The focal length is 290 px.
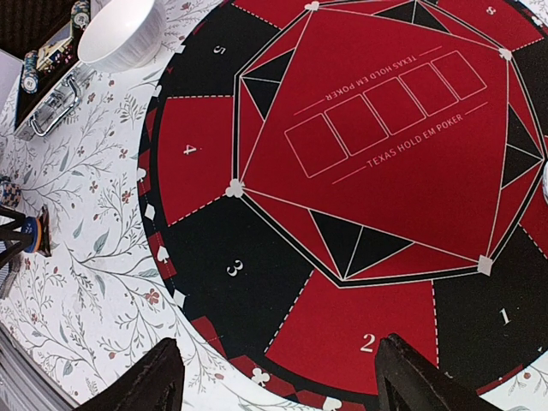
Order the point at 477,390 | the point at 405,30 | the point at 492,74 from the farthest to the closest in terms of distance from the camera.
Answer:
the point at 405,30, the point at 492,74, the point at 477,390

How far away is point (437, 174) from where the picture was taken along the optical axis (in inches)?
7.74

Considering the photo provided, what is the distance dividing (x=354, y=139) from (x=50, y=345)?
1.386 feet

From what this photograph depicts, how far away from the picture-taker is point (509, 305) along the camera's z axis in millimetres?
162

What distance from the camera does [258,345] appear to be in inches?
8.10

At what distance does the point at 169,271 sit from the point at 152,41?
9.35 inches

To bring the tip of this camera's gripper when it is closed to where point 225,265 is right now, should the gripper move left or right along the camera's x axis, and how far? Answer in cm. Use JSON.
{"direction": "left", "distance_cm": 4.1}

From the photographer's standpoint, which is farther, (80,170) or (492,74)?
(80,170)

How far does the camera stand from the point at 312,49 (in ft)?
0.804

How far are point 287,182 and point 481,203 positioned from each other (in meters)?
0.154

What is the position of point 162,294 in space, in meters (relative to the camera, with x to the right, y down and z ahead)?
(-0.100, 0.080, 0.238)

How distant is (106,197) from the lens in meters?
0.277

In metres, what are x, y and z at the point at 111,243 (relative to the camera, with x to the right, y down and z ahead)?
(-0.166, 0.040, 0.263)

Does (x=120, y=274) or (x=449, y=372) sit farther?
(x=120, y=274)

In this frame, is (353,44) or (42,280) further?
(42,280)

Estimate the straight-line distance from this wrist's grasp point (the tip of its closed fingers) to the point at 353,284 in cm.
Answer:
11.8

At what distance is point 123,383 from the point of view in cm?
6.1

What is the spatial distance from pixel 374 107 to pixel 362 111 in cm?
1.1

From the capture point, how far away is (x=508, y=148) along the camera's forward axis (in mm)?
183

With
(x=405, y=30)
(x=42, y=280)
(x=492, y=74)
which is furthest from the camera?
(x=42, y=280)

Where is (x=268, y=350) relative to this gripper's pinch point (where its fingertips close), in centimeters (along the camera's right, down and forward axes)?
(-0.7, 5.9, 10.9)

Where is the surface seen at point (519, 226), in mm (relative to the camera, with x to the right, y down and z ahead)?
(189, 18, 171)

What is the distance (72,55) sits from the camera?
1.112ft

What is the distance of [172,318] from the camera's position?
0.758 feet

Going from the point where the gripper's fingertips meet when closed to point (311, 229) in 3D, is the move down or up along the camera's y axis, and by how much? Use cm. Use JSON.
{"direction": "up", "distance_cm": 3.3}

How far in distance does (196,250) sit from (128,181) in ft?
0.366

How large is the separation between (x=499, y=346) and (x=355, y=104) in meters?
0.226
